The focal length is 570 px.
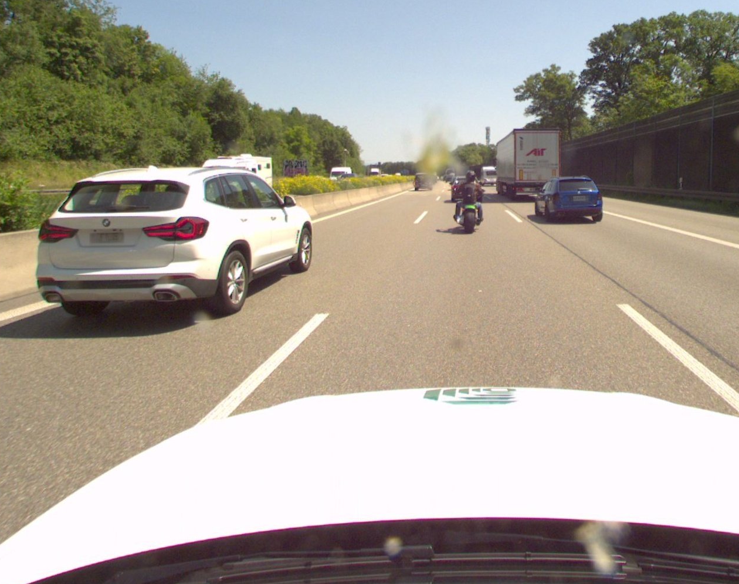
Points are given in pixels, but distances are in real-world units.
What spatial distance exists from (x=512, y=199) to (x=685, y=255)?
23.5 meters

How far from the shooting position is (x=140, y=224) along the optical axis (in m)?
5.27

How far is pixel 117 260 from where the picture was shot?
4.97 metres

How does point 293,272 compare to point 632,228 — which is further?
point 632,228

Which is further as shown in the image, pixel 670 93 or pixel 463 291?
pixel 670 93

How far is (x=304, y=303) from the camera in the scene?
7319 mm

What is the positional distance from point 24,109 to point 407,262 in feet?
152

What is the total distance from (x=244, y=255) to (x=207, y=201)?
77 centimetres

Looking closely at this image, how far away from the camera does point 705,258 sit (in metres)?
9.28

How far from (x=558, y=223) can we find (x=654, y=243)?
550 centimetres

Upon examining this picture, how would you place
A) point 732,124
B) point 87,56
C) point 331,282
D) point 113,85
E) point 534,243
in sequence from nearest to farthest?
point 331,282
point 534,243
point 732,124
point 87,56
point 113,85

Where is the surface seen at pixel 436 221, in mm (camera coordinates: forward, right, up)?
(18886, 2314, 2305)

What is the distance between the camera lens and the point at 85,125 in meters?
50.6

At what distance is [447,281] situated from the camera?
8.29 m

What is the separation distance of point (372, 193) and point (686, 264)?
99.4 feet

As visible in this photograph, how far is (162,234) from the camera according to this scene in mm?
5575

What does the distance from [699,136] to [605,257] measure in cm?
2010

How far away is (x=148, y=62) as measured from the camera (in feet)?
237

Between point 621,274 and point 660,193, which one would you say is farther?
point 660,193

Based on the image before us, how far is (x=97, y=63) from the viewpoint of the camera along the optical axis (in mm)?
59257

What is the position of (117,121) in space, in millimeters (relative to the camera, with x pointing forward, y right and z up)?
(55632, -23186, 16045)

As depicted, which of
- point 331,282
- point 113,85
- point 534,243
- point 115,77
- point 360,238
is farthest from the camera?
point 115,77

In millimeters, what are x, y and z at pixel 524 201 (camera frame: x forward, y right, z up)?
(30288, 8611, 4795)
